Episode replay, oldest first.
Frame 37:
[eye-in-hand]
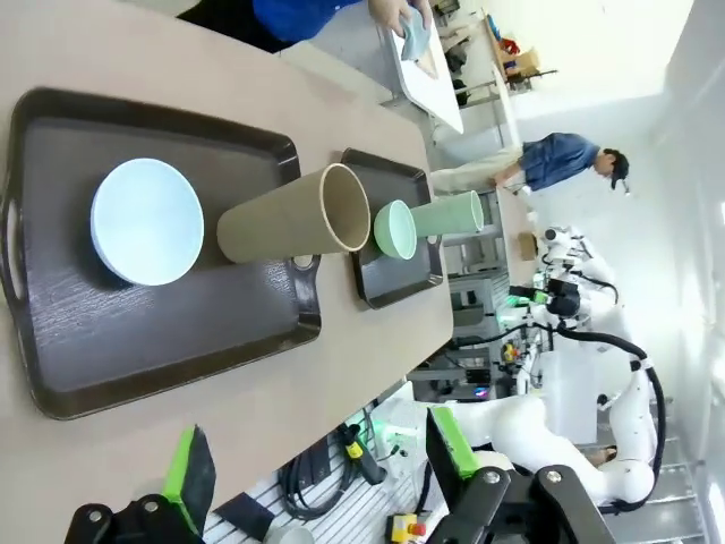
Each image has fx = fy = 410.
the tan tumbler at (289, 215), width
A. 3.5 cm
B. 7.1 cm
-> B
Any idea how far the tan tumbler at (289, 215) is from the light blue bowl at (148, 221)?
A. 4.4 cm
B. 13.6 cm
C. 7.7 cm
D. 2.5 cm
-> B
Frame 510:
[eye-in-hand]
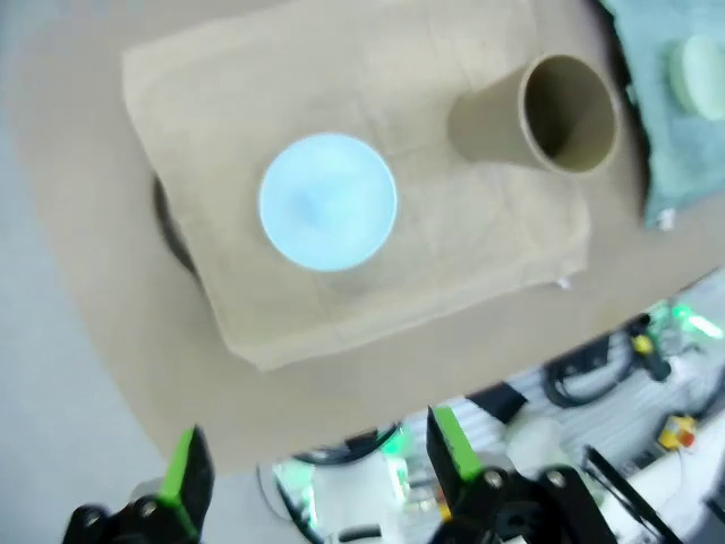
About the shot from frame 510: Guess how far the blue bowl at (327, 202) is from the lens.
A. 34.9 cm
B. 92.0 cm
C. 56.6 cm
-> A
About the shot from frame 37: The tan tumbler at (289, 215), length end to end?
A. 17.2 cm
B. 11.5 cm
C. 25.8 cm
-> A
